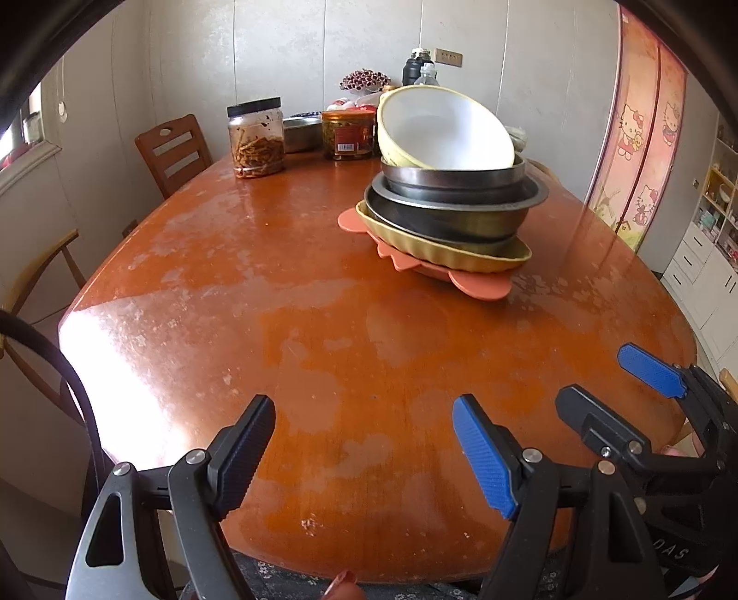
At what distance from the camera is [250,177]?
0.408m

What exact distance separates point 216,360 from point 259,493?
0.092 m

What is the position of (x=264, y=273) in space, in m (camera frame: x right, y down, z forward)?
(-0.087, -0.042, 0.229)

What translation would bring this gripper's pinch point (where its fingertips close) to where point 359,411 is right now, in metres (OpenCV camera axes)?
(-0.004, 0.013, 0.018)

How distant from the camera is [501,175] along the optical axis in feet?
0.492

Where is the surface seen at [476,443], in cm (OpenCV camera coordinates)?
(3.9, 4.3, 8.9)

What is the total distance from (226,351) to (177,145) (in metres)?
1.240

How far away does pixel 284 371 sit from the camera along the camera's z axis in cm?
16.5

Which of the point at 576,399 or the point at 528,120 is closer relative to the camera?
the point at 576,399

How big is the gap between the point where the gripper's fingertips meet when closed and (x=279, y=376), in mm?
60

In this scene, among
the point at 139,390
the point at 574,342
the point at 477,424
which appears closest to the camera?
the point at 477,424

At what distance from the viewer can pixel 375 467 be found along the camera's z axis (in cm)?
12.8

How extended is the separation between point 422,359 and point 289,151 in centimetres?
55.2

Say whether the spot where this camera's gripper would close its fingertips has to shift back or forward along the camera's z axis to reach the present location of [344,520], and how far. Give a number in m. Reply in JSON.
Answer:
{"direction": "back", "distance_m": 0.022}

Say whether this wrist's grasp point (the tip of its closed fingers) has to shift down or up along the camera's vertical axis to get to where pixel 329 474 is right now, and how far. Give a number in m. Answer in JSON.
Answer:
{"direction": "down", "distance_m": 0.040}

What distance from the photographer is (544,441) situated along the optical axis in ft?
0.436

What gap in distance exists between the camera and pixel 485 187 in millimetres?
155

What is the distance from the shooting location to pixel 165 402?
5.59 inches

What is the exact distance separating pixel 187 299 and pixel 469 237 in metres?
0.229

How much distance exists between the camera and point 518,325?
7.69 inches

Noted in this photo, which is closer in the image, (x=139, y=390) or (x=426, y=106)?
(x=139, y=390)

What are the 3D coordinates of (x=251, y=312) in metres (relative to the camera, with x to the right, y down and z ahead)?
(-0.085, -0.007, 0.197)

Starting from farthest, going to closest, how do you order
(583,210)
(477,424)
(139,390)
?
1. (583,210)
2. (139,390)
3. (477,424)

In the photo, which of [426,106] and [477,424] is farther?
[426,106]

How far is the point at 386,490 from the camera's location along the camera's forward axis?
119 millimetres

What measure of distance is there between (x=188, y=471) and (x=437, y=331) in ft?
0.545

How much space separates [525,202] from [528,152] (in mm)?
1421
